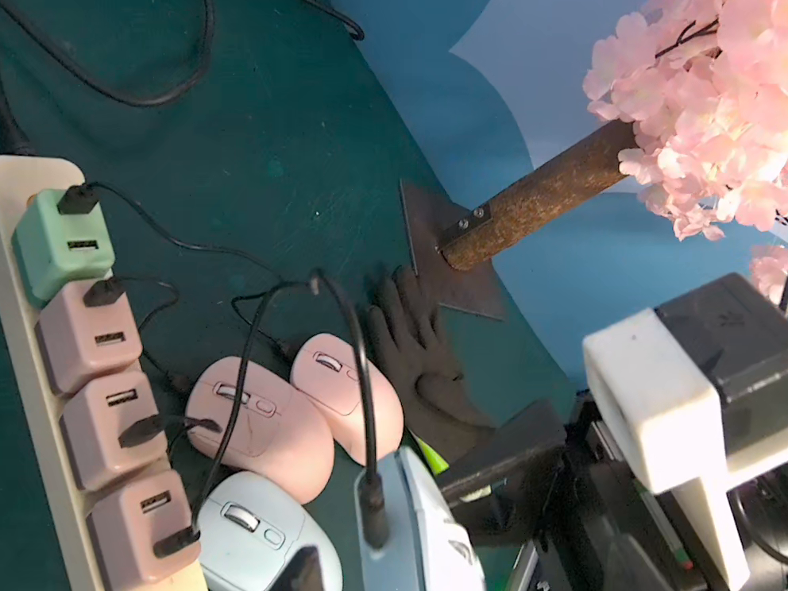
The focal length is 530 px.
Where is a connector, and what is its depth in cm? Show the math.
Position in the image: (59, 239)
Endpoints: (16, 259), (103, 219)
Span in pixels = sqrt((103 - 16)^2 + (259 - 219)^2) = 96 px
True span: about 4.3 cm
Depth = focal length * true span / span in pixels = 530 * 4.3 / 96 = 23.7 cm
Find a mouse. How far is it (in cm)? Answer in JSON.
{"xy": [256, 524], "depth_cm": 29.7}
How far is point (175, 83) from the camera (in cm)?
41.2
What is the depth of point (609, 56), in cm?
39.3
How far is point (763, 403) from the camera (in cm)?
13.1
